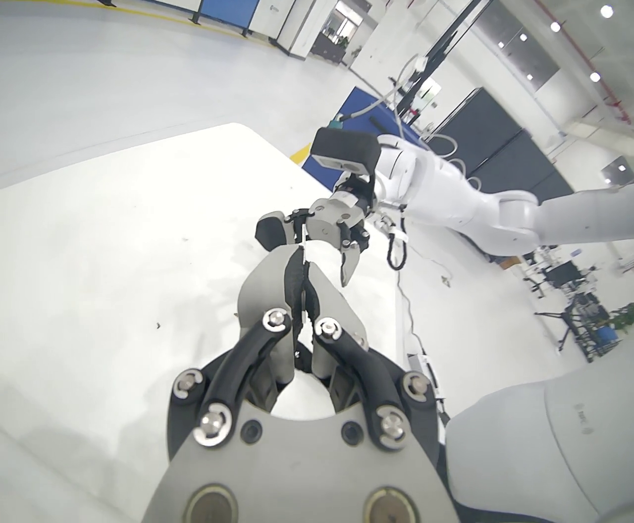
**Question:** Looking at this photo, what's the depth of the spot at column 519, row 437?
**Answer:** 305 mm

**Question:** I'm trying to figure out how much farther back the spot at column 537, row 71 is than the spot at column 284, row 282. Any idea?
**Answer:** 4239 mm

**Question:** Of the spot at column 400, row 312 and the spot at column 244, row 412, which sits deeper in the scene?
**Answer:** the spot at column 400, row 312

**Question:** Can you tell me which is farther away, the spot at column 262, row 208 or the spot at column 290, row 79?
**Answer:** the spot at column 290, row 79

